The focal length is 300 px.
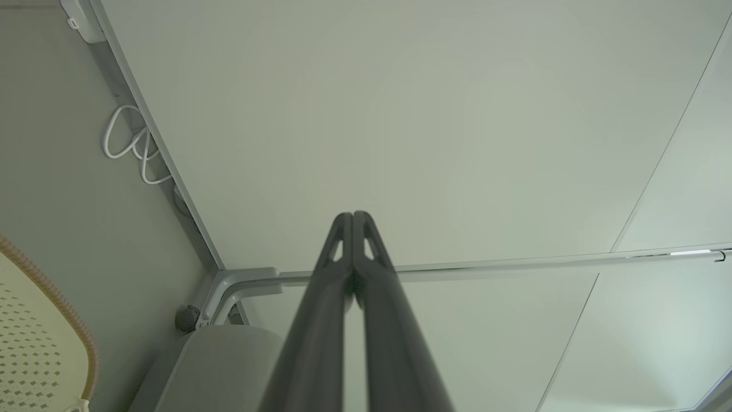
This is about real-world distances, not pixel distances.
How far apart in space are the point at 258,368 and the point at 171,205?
50.1 cm

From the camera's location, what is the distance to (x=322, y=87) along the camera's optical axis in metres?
0.62

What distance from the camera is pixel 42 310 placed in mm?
352

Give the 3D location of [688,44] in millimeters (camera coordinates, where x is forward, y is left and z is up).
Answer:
(563, -649, 324)

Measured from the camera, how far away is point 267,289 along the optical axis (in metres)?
0.99

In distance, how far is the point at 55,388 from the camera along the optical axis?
37.0cm

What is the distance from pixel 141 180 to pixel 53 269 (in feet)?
0.92

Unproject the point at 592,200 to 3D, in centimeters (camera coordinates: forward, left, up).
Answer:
(78.8, -60.0, 1.6)

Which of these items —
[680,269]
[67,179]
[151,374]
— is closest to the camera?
[67,179]

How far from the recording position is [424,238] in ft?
2.84

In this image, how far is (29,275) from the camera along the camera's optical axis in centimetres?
32.4

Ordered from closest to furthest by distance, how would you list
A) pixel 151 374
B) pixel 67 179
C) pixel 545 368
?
pixel 67 179
pixel 151 374
pixel 545 368

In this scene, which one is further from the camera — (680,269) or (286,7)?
(680,269)

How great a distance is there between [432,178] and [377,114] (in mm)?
216

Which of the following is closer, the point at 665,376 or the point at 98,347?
the point at 98,347

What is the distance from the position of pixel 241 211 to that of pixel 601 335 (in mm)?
1315

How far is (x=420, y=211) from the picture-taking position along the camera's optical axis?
810mm

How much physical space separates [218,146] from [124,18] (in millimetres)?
290

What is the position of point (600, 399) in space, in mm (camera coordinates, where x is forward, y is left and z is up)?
(1401, -1118, -922)

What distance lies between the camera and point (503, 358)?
1222 mm

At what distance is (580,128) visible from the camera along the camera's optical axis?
0.67 m

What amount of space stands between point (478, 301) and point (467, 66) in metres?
0.75

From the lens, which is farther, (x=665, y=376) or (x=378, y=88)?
(x=665, y=376)
